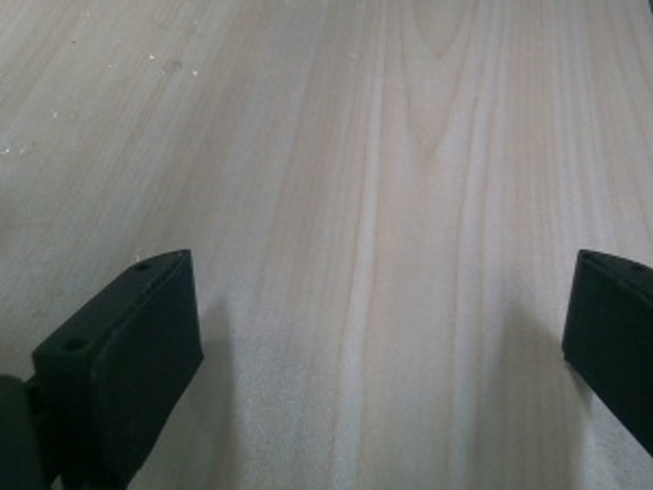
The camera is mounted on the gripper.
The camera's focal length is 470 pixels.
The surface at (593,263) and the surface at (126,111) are 12.5 centimetres apart.
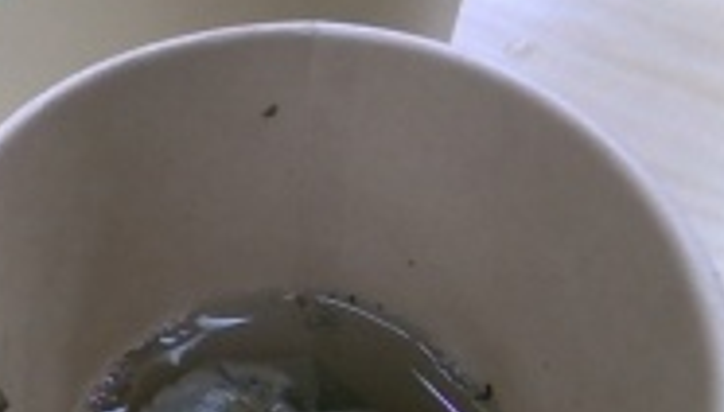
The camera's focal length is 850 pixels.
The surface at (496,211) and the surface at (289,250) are 3.9 centimetres apart.
